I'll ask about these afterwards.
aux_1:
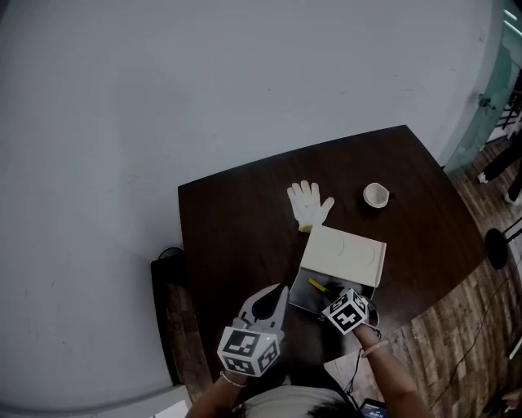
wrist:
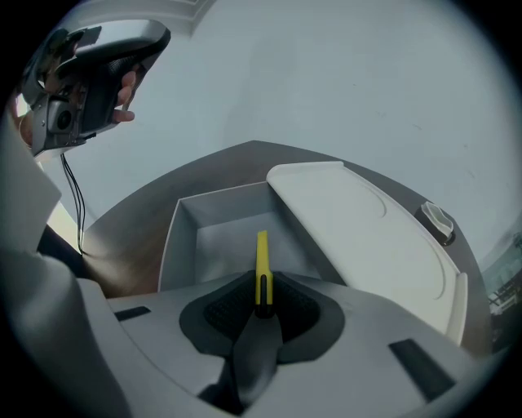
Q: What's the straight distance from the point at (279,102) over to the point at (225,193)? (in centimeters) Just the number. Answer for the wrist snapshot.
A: 63.3
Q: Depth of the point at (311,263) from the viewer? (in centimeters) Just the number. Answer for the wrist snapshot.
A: 14.2
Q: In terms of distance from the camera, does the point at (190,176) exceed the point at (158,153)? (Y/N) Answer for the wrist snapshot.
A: N
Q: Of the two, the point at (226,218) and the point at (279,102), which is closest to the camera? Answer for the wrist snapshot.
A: point at (226,218)
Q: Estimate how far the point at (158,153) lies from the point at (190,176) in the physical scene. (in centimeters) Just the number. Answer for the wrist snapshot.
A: 29.1
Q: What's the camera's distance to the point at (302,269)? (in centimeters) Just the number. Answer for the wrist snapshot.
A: 13.8
